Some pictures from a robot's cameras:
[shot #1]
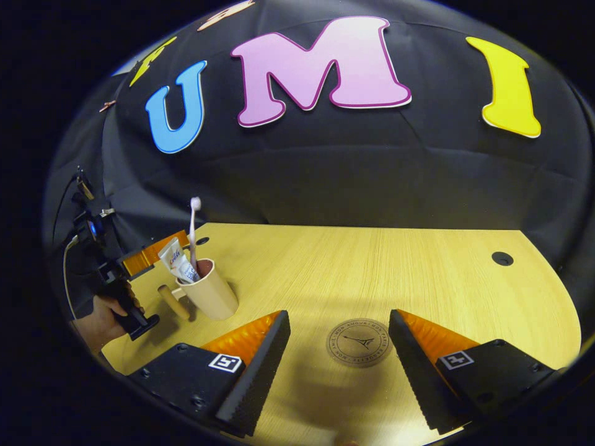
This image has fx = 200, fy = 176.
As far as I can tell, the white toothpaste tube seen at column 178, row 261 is 266 mm from the camera.
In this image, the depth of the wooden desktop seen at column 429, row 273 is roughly 289 mm.
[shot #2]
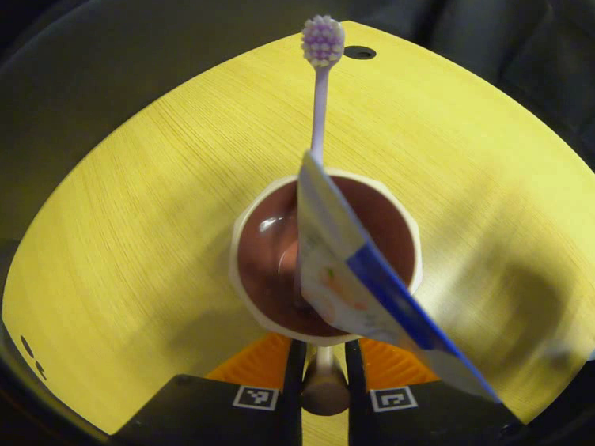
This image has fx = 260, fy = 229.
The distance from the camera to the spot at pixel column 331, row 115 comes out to 273 mm.
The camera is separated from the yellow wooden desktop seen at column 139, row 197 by 238 mm.
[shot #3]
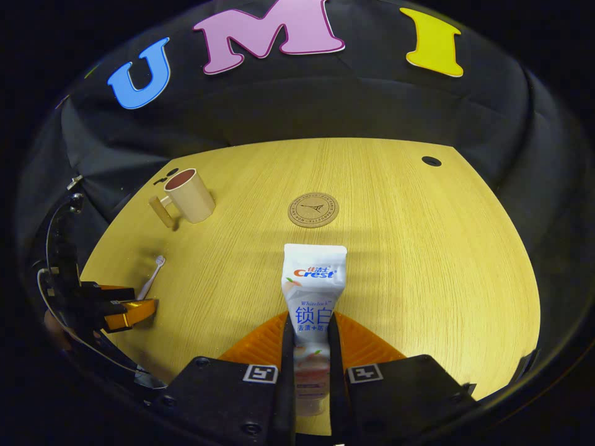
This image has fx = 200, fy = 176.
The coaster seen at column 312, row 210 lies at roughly 359 mm from the camera.
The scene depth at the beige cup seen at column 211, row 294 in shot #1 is 269 mm.
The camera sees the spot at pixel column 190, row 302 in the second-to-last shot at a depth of 199 mm.
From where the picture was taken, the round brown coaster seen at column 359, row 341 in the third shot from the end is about 210 mm away.
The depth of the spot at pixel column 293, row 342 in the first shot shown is 232 mm.
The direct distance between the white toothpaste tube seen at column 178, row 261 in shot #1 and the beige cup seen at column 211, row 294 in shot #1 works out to 76 mm.
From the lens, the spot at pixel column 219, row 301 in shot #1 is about 281 mm away.
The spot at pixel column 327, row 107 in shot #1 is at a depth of 328 mm.
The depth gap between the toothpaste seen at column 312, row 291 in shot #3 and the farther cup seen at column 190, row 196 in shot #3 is 220 mm.
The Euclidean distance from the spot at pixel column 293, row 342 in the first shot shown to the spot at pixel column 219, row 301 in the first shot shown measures 136 mm.
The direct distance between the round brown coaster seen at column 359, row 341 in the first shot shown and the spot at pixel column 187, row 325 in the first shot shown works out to 302 mm.
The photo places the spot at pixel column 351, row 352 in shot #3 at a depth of 81 mm.
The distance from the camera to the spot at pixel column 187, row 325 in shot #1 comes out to 284 mm.
